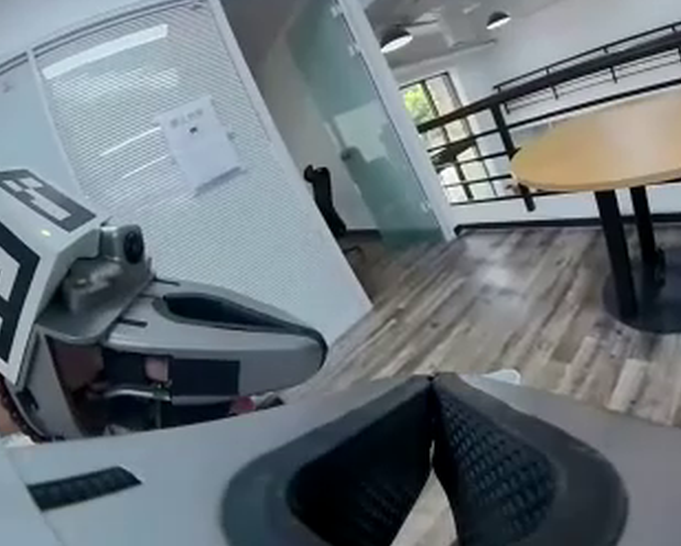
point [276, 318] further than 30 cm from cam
no
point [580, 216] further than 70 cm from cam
yes
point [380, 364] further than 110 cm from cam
yes
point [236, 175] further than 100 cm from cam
yes
